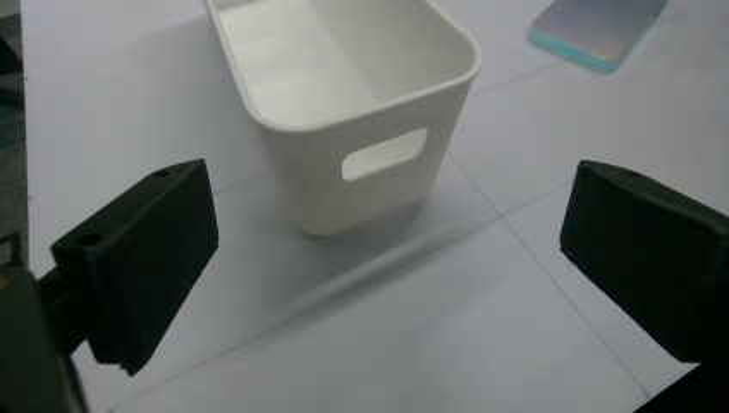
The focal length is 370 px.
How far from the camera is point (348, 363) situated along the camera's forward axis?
0.178 meters

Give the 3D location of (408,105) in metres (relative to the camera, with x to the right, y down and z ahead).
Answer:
(0.016, -0.038, 0.139)

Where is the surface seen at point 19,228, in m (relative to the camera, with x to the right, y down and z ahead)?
(-0.921, 0.057, 0.989)

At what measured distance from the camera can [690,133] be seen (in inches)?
10.09

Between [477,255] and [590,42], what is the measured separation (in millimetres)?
226

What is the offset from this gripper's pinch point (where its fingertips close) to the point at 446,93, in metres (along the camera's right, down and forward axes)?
(0.027, -0.039, 0.037)

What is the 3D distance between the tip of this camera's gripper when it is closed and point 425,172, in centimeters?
9.4

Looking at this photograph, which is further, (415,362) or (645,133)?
(645,133)

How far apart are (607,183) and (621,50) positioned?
0.298 m

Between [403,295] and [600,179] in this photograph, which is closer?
[600,179]

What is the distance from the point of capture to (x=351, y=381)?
17.4cm

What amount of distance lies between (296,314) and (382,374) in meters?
0.052

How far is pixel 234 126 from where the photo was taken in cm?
26.0

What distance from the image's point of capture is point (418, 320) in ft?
0.619

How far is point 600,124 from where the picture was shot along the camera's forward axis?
0.856ft

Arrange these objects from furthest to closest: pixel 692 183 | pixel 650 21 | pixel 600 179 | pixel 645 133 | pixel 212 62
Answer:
pixel 650 21
pixel 212 62
pixel 645 133
pixel 692 183
pixel 600 179

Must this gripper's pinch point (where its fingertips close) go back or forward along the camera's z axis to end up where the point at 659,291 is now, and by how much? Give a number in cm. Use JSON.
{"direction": "back", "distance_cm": 4.1}

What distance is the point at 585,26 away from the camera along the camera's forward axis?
316 mm

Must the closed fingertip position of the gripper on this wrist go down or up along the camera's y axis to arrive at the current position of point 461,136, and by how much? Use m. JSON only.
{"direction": "up", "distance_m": 0.043}

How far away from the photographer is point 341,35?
0.295 meters

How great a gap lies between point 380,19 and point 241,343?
19.5 cm

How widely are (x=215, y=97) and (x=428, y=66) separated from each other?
0.167 m

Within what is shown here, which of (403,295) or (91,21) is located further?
(91,21)

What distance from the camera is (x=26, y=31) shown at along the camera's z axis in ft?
1.050

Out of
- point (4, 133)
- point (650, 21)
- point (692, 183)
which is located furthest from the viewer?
point (4, 133)

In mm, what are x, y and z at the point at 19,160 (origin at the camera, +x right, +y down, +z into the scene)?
(-1033, -138, 1109)

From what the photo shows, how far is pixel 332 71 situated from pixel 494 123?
12.7cm
